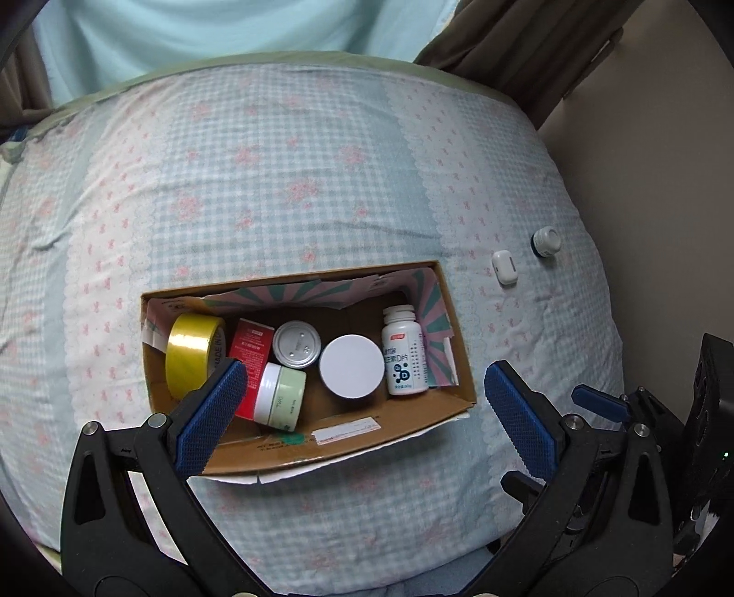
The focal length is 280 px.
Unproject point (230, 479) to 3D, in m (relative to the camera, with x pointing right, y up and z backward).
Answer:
(-0.122, -0.177, -0.184)

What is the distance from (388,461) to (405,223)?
0.338 metres

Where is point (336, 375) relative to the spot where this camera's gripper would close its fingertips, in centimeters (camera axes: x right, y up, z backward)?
(-3.1, -6.3, -15.0)

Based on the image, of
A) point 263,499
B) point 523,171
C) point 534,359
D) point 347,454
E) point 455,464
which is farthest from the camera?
point 523,171

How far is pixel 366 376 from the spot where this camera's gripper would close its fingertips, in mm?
170

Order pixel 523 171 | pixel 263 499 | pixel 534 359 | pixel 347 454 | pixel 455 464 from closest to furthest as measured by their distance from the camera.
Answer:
pixel 347 454 < pixel 263 499 < pixel 455 464 < pixel 534 359 < pixel 523 171

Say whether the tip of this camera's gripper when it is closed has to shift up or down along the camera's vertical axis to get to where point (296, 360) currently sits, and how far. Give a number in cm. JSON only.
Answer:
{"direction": "down", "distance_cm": 5.0}

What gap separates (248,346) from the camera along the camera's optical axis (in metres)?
0.274

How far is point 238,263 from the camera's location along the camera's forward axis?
0.333 m

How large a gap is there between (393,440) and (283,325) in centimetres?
16.5

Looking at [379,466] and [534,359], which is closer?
[379,466]

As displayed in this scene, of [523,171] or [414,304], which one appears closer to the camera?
[414,304]

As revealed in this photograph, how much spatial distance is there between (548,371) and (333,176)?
0.499 meters

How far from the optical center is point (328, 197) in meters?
0.393

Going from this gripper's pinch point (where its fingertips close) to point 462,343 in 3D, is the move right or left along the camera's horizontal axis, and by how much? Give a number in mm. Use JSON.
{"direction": "right", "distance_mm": 102}

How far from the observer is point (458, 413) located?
0.864 feet

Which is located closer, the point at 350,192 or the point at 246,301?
the point at 246,301

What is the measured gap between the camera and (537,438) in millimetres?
66

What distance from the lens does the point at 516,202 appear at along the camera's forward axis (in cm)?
50.8

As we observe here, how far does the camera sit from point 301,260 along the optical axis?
0.359 m

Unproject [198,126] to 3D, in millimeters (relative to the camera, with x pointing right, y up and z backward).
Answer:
(-287, 265, -367)

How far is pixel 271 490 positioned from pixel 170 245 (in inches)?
13.34

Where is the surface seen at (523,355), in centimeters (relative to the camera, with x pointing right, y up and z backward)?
(26.6, -12.6, -41.6)

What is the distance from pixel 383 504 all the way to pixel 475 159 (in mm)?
622

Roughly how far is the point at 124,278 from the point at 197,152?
0.732ft

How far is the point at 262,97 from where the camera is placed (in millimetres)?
410

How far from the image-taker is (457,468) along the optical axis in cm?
32.7
